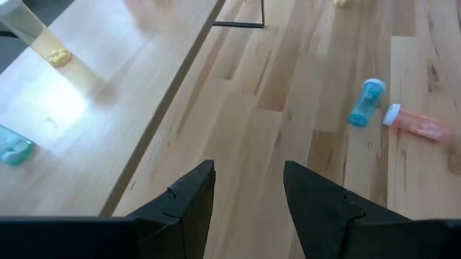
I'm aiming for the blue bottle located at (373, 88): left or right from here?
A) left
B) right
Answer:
B)
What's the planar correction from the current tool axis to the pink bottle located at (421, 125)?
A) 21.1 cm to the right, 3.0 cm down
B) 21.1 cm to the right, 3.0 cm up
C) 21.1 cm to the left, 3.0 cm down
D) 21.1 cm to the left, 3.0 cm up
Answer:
A)
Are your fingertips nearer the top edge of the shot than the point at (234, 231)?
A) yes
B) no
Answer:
A)
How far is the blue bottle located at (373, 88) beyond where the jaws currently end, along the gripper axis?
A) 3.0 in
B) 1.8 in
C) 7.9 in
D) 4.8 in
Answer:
C)
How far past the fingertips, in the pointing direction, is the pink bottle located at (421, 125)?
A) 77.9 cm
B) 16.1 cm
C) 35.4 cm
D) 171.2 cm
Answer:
B)
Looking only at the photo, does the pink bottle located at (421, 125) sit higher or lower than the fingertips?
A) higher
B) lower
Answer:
A)
